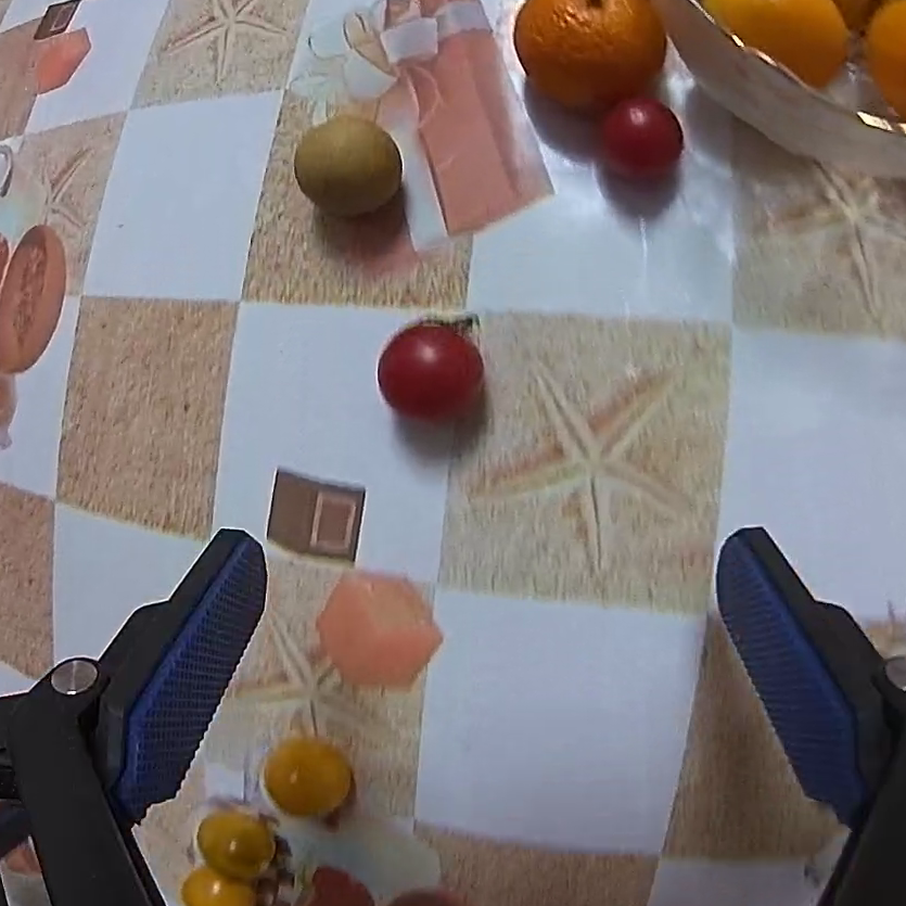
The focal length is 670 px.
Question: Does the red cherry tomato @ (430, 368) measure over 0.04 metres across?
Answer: Nope.

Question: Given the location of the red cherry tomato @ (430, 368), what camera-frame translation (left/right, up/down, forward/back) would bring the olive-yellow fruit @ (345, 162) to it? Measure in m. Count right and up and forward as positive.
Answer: [+0.022, -0.049, -0.011]

